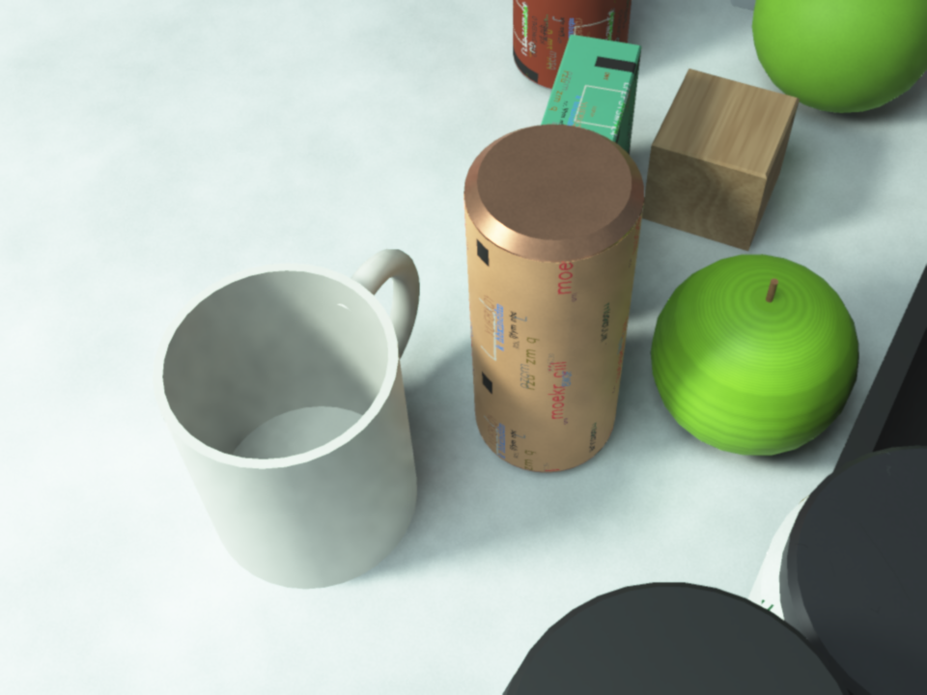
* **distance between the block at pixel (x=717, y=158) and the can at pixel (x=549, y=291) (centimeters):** 15
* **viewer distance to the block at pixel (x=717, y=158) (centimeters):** 47
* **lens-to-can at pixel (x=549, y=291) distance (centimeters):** 35
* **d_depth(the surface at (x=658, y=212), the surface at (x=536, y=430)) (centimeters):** 9
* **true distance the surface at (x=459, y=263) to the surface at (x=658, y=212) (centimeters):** 9
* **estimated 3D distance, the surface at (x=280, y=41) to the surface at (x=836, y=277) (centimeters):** 28
